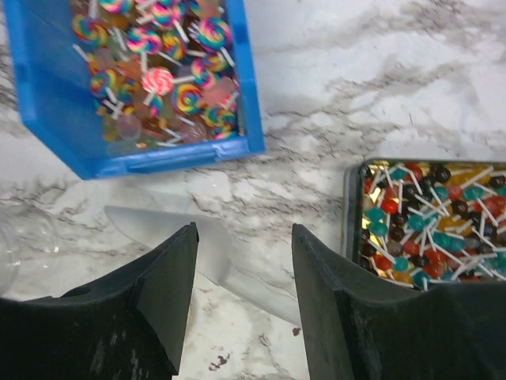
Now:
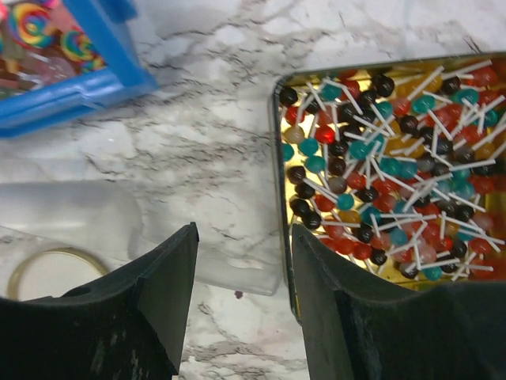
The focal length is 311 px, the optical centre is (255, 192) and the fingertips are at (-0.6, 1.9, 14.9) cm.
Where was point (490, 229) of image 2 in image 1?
out of view
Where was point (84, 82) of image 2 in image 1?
[221, 144]
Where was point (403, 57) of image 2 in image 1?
[458, 154]
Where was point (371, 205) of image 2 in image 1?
[421, 270]
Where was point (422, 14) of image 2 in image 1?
[475, 122]
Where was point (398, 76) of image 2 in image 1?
[453, 168]
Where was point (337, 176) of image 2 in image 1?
[395, 242]
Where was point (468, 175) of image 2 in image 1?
out of view
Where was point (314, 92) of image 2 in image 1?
[387, 172]
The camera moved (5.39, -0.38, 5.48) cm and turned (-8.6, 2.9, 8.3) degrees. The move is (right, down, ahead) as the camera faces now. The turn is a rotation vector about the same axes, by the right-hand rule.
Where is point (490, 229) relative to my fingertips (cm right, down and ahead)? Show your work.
Match in image 1: out of view, so can't triangulate
Depth ~ 24.0 cm
Right of the camera ~ 18.4 cm
Down from the camera ~ 3.0 cm
Offset = (right, down, depth) - fingertips = (18.4, 3.0, 24.0) - (-0.6, 1.9, 14.9) = (19.0, 1.1, 9.1) cm
Between the fingers? no
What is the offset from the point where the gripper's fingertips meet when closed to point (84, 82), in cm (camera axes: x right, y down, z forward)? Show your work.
Match in image 1: (221, 144)
Lens distortion: small
Corrected for the turn = (221, 144) rotated by (8.6, -2.9, -8.3) degrees = (193, 101)
Parallax in x = 193 - 84 = 109 px
Pixels from centre = 193 - 255 = -62 px
Depth = (focal length * move right - pixels from centre * move ahead) / parallax = (311 * 5.39 - (-62) * 5.48) / 109 = (1676.29 - (-339.76)) / 109 = 2016.05 / 109 = 18.5 cm
Right of the camera = (x - centre x) * depth / focal length = (84 - 255) * 18.5 / 311 = -10.2 cm
Down from the camera = (y - centre y) * depth / focal length = (82 - 192) * 18.5 / 311 = -6.5 cm
Offset = (right, down, depth) - fingertips = (-10.2, -6.5, 18.5) - (-0.6, 1.9, 14.9) = (-9.6, -8.4, 3.6) cm
Between the fingers? no
